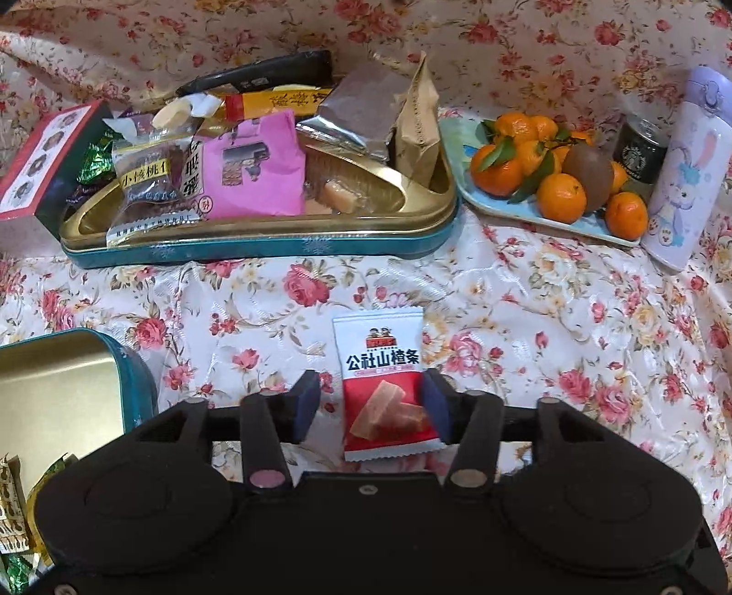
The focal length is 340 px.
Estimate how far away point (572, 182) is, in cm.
21.2
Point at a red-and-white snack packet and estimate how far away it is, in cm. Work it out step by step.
Position in the image: (379, 343)
Endpoints: (377, 310), (395, 456)
Span in pixels = √((395 − 377)² + (456 − 310)²) = 147 px
Actual span ≈ 7.5 cm
Distance = focal length × actual span ÷ span in pixels = 340 × 7.5 ÷ 147 = 17.3 cm
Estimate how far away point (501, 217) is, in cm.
23.2
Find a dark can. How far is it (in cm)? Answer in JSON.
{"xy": [641, 145], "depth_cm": 22.0}
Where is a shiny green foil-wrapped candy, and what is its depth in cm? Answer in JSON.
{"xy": [97, 164], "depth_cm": 18.4}
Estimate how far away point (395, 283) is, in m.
0.193
